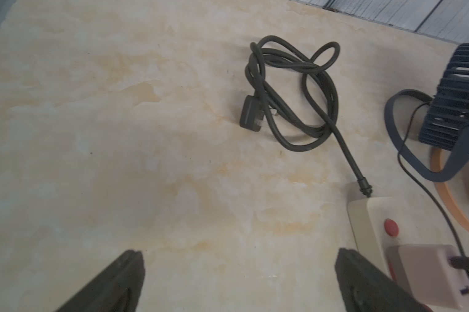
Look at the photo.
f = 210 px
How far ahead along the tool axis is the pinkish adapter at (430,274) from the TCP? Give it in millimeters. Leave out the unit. 43
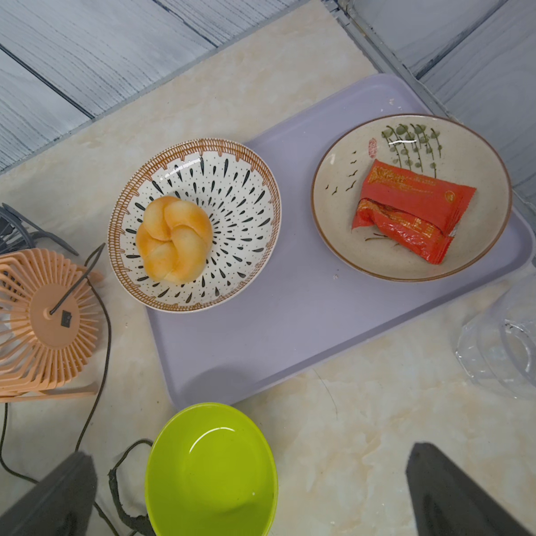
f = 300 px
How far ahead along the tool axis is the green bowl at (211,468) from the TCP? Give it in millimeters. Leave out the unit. 119
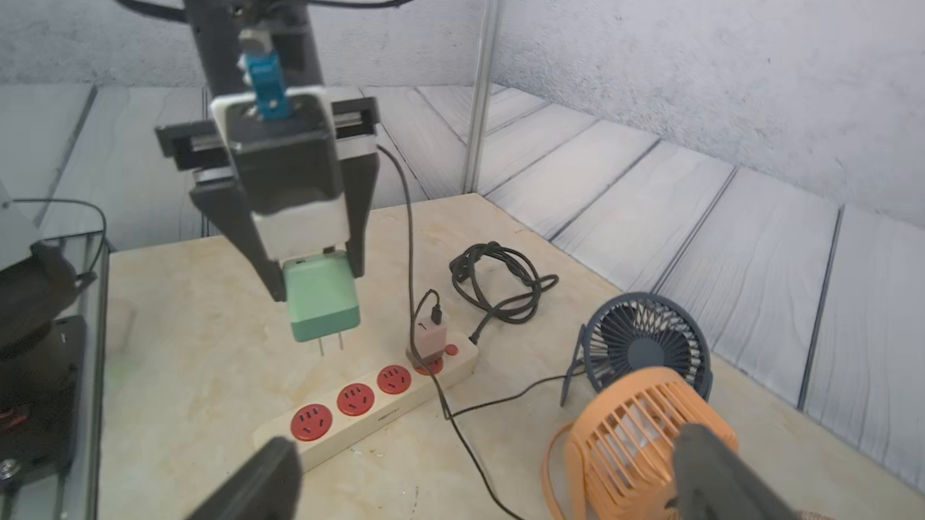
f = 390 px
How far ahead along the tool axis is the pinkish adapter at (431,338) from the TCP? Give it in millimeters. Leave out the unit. 258
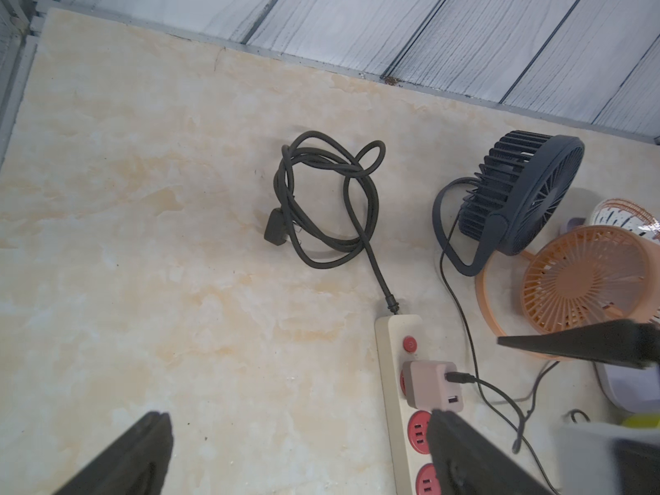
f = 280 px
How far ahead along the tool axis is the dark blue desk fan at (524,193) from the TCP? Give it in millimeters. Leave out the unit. 206
